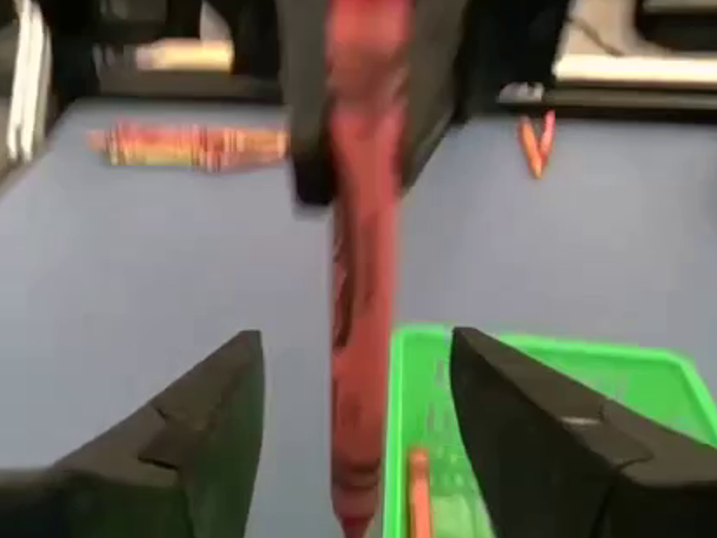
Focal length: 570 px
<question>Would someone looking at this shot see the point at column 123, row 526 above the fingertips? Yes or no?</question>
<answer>No.</answer>
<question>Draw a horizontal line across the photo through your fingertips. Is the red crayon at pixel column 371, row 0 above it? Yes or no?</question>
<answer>Yes.</answer>
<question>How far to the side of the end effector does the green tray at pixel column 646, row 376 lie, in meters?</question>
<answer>Approximately 0.122 m right.</answer>
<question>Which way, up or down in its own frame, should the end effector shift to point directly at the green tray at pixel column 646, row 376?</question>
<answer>The gripper should go down.</answer>
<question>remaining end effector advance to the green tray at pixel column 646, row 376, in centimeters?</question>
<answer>9.4 cm forward.</answer>
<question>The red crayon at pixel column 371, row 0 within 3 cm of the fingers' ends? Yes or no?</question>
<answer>no</answer>
